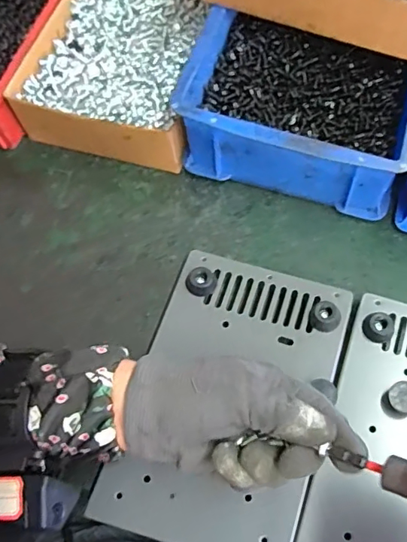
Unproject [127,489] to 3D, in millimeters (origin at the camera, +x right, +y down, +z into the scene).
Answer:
(-54, 160, 369)

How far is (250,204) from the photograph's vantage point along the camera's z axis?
0.49m

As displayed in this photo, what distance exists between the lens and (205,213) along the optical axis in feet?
1.61

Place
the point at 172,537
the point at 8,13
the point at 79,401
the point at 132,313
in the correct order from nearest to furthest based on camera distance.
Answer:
the point at 79,401, the point at 172,537, the point at 132,313, the point at 8,13

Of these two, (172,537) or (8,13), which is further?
(8,13)

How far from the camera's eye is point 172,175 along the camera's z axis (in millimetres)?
518

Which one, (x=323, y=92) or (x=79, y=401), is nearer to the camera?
(x=79, y=401)

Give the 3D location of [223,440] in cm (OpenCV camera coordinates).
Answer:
(1.2, 9.7, 28.3)

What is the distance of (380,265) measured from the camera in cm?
45.0

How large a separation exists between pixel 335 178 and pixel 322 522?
0.926ft

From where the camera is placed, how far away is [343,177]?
43.6 cm

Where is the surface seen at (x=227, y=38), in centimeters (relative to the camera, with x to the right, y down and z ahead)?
(2.7, -22.3, 51.7)

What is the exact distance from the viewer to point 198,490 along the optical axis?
0.36m

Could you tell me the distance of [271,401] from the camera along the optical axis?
267 mm

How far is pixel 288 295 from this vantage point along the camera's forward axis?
1.405 ft

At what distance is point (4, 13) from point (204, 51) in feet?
0.78

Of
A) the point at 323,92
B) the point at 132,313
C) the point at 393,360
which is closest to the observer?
the point at 393,360

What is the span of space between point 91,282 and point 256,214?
0.536ft

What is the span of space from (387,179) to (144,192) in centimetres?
22.8

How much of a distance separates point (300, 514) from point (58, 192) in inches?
14.49

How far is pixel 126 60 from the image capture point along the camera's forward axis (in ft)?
1.81

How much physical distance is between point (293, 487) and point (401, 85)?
1.246ft

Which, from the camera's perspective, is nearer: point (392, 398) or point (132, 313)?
point (392, 398)
